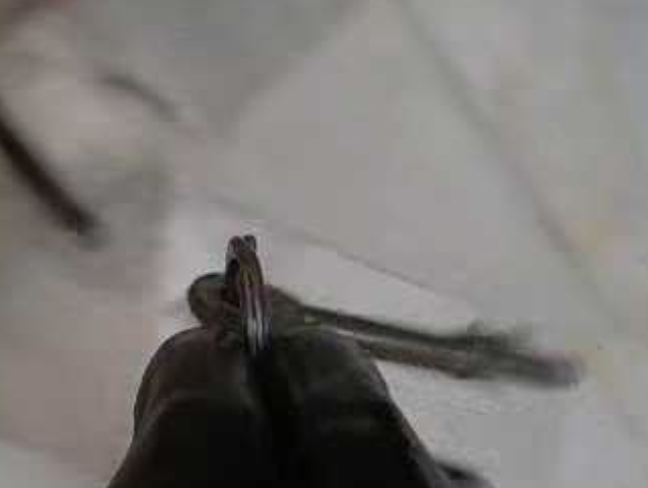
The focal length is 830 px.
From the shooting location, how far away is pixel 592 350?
705 mm

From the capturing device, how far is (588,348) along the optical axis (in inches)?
27.71

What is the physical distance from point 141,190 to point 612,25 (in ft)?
1.464

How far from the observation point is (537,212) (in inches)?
27.98

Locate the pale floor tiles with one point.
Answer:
[573, 74]

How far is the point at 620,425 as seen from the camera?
0.704 metres

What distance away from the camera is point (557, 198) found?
0.720 m

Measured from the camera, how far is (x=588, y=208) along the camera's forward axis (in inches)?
28.64

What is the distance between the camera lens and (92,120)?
0.642 meters

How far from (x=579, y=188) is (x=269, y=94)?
275 millimetres

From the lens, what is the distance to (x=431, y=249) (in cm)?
68.1

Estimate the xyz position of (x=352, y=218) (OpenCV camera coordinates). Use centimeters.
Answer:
(2.1, -2.1, 67.0)

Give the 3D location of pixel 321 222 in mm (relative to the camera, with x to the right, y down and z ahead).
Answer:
(-3, -18, 665)

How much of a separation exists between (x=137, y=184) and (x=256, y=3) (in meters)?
0.175

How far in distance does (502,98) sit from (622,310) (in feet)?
0.665
